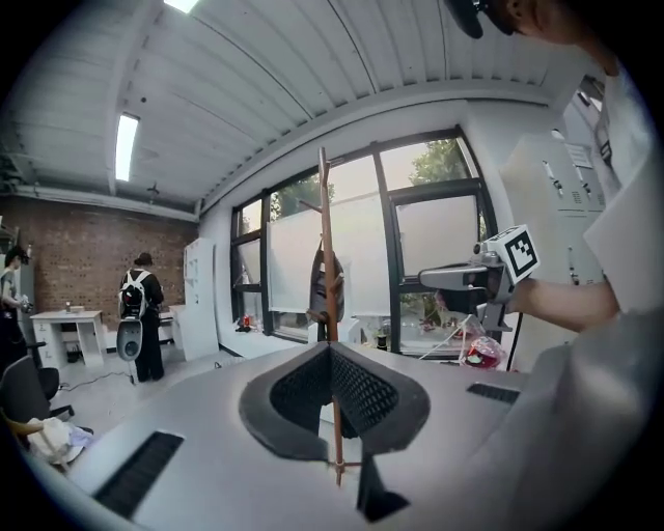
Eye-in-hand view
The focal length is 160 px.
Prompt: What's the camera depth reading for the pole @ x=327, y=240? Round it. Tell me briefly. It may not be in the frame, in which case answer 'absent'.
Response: Around 2 ft.

